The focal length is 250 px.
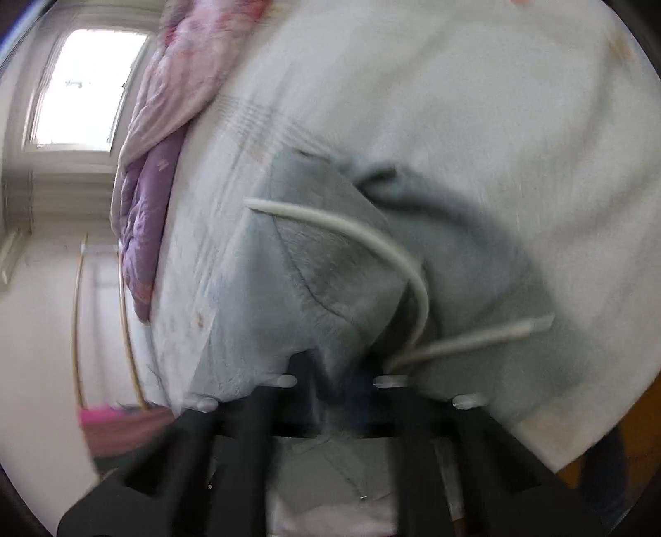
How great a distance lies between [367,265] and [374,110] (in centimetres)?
13.3

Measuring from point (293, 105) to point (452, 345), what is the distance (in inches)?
11.08

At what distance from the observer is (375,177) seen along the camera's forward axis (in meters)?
0.17

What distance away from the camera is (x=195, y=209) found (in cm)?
45.2

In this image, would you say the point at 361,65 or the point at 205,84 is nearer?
the point at 361,65

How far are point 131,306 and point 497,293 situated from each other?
8.359ft

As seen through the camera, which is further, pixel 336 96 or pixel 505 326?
pixel 336 96

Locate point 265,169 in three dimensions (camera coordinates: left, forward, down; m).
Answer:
(0.077, 0.277, -0.117)

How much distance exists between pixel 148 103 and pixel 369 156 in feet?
2.60

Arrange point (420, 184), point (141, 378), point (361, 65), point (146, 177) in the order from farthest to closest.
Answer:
point (141, 378), point (146, 177), point (361, 65), point (420, 184)

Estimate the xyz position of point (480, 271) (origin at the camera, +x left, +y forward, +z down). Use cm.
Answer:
(-8.8, 13.1, 0.1)

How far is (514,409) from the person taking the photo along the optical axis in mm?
111

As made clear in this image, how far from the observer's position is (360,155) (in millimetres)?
187

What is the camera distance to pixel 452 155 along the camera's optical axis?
0.451 feet

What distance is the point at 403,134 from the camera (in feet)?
0.53

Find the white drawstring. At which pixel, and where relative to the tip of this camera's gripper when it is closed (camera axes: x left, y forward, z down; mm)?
[372,238], offset (-22, 5, -53)

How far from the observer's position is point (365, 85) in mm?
178

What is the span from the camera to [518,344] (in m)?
0.11
